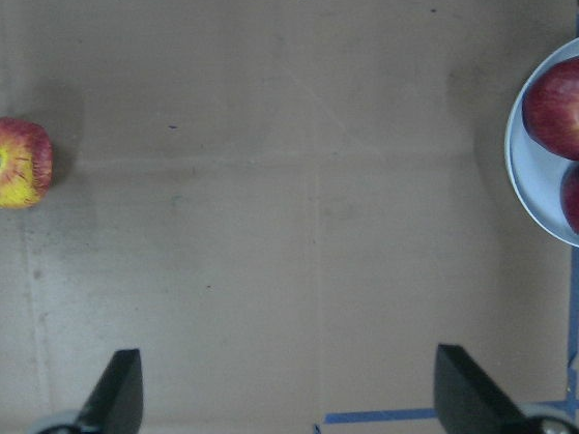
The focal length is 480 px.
Prompt: Seen from the wrist camera, if a straight sideways move brings the gripper against the apple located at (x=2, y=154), which side of the apple, right or left, stays untouched?
Response: left

Prompt: To line up the gripper with the apple, which way, left or right, should the gripper be moved in the camera's view?
Response: left

